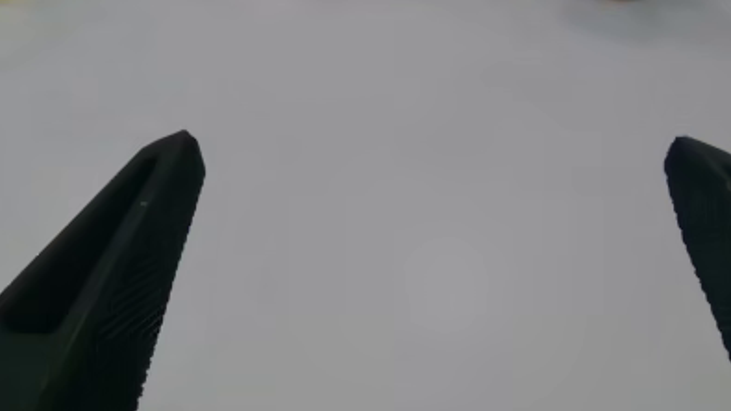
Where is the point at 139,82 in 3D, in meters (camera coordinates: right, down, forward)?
(-0.136, -0.075, 0.365)

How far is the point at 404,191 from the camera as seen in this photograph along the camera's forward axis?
31.5 cm

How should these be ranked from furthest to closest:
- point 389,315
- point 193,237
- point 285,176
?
1. point 285,176
2. point 193,237
3. point 389,315

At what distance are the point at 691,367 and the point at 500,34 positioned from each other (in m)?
0.266

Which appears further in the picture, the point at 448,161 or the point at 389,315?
the point at 448,161

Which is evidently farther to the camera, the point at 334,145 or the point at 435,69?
the point at 435,69

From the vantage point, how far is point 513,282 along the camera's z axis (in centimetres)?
27.9

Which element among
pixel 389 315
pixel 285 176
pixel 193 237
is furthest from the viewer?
pixel 285 176

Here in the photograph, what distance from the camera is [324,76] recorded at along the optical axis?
38.1cm

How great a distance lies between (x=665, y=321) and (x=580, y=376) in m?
0.055

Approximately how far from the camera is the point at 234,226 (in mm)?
293

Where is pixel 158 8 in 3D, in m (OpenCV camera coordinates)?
(-0.147, -0.140, 0.425)

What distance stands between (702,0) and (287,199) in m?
0.407

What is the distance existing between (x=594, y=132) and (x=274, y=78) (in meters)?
0.200

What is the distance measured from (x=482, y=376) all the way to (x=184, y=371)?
4.69 inches

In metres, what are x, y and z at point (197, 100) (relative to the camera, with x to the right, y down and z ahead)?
(-0.099, -0.062, 0.357)

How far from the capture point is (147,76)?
0.370 meters

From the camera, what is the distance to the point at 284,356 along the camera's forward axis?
0.815 feet

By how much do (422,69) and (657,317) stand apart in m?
0.210

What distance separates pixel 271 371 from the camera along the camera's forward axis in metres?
0.244

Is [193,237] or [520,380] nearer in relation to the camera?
[520,380]

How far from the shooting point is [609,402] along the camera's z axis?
9.51 inches

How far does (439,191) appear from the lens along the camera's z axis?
0.317 m
